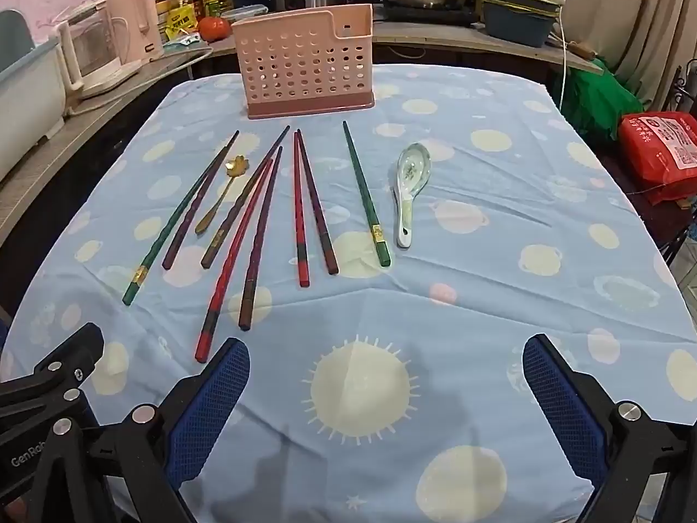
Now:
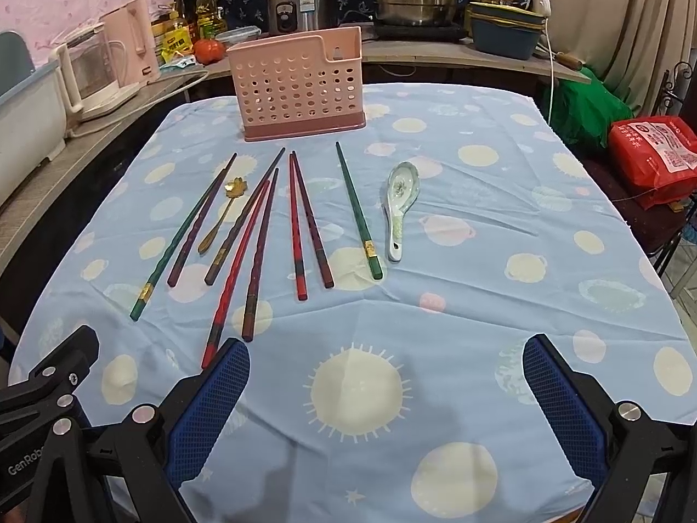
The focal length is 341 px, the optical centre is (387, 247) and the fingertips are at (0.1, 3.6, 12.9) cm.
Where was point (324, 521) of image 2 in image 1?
out of view
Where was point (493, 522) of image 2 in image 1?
out of view
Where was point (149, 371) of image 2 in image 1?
[142, 361]
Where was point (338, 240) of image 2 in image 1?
[344, 224]
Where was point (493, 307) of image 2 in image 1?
[507, 301]
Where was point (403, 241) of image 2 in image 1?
[413, 226]
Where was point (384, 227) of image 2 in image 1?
[392, 211]
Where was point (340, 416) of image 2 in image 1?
[341, 416]
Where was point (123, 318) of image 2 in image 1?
[115, 302]
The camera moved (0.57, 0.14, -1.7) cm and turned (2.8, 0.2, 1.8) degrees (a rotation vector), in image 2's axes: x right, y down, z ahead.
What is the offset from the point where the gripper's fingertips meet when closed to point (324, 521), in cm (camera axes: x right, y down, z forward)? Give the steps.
Same point in image 1: out of view, so can't triangulate
Depth ≈ 14.3 cm
Right of the camera ≈ -3.5 cm
Down from the camera ≈ 15.4 cm
From the fingertips = (right, down, depth) − fingertips = (-3.5, 15.4, 14.3) − (0.1, 3.6, 12.9) = (-3.6, 11.8, 1.4) cm
Is that point where the fingertips would close? no
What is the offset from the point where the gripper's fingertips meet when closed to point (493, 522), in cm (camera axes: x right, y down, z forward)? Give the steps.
Same point in image 1: out of view, so can't triangulate
Depth ≈ 13.9 cm
Right of the camera ≈ 6.0 cm
Down from the camera ≈ 15.6 cm
From the fingertips = (right, down, depth) − fingertips = (6.0, 15.6, 13.9) − (0.1, 3.6, 12.9) = (5.9, 12.0, 1.0) cm
Is that point where the fingertips would close? no
